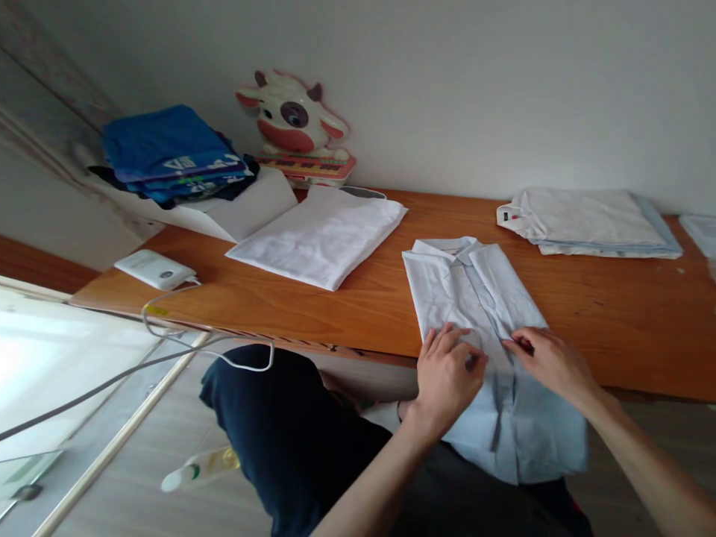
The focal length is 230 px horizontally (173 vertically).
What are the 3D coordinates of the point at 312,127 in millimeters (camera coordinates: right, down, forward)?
(-97, -430, 561)

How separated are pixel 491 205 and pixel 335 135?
0.465m

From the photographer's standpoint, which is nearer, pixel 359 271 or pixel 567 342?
pixel 567 342

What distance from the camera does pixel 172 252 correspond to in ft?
2.034

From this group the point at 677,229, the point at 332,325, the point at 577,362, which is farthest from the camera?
the point at 677,229

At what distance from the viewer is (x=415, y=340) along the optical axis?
0.389 m

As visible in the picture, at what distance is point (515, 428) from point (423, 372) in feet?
0.793

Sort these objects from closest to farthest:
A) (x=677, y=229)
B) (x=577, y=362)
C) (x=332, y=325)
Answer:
(x=577, y=362) → (x=332, y=325) → (x=677, y=229)

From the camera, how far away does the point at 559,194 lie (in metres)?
0.528

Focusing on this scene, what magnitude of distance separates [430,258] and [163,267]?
1.791 ft

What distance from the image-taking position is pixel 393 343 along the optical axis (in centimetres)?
39.5

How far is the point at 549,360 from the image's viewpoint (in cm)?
28.2

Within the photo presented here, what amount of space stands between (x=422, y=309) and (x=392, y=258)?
0.556ft

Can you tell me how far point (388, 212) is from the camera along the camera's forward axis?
58.1 centimetres

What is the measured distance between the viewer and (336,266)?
0.502 metres

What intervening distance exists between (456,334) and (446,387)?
9.9 cm

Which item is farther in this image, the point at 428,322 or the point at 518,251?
the point at 518,251

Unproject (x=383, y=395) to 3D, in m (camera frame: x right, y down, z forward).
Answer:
(0.087, 0.552, 0.750)

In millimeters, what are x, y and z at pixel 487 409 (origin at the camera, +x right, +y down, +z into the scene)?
(250, 362, 406)

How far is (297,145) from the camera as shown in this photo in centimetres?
61.3

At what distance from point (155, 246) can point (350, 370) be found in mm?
692

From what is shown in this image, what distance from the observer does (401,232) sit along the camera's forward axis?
22.42 inches

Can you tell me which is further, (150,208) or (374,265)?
(150,208)
